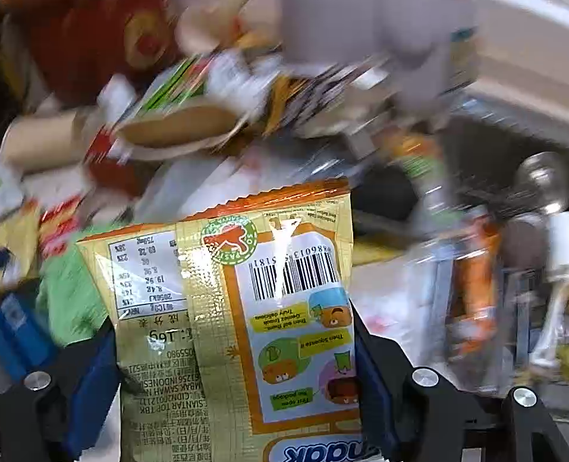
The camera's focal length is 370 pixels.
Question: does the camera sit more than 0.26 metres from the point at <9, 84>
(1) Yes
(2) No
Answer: (1) Yes

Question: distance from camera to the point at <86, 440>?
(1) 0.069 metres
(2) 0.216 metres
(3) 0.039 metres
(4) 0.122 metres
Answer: (1) 0.069 metres

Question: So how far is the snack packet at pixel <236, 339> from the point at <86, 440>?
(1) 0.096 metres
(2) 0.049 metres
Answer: (2) 0.049 metres

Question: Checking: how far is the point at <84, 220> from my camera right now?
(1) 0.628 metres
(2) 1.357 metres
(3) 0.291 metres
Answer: (3) 0.291 metres

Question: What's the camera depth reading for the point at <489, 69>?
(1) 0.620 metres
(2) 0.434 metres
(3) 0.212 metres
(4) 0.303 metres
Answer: (2) 0.434 metres

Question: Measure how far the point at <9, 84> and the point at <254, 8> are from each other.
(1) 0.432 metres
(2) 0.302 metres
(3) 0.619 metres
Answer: (3) 0.619 metres

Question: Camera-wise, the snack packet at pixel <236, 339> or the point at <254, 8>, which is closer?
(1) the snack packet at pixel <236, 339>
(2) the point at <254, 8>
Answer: (1) the snack packet at pixel <236, 339>

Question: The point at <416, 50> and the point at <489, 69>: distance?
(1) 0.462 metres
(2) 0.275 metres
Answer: (2) 0.275 metres

